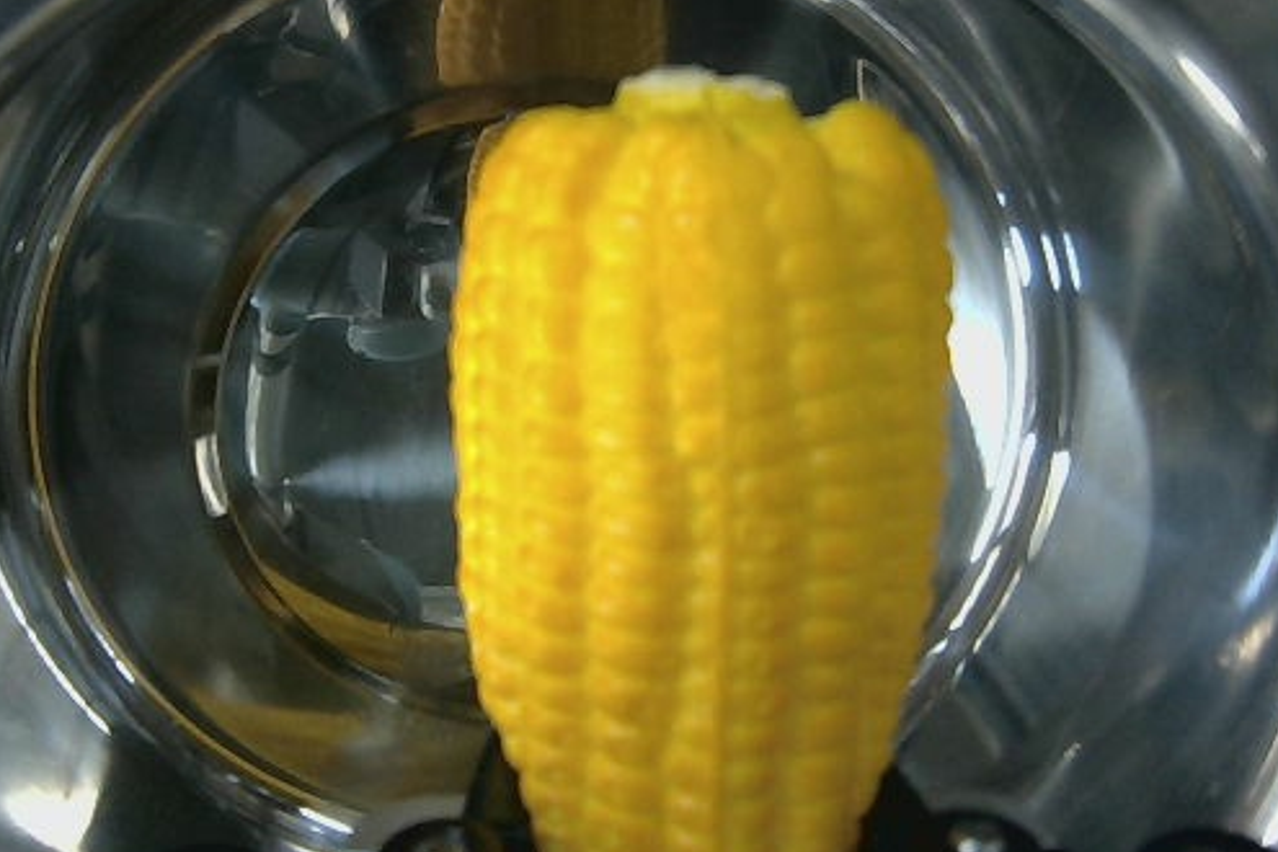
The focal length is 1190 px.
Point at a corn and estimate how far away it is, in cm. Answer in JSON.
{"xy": [708, 274], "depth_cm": 10.2}
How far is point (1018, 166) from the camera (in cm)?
20.1
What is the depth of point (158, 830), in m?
0.200
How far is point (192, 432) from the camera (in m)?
0.220
